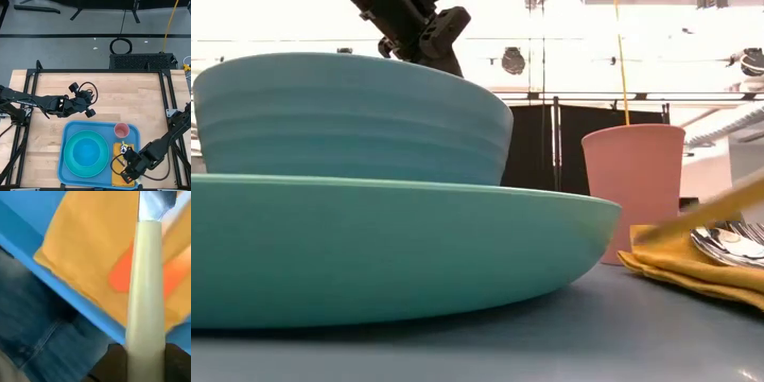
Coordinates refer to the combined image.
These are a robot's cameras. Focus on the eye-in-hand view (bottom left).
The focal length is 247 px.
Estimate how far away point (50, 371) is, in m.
0.521
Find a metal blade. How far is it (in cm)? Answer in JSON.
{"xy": [157, 192], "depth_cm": 9.8}
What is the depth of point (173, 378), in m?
0.082
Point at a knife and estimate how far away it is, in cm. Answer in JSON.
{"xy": [145, 288], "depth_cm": 9.8}
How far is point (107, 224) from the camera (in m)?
0.165
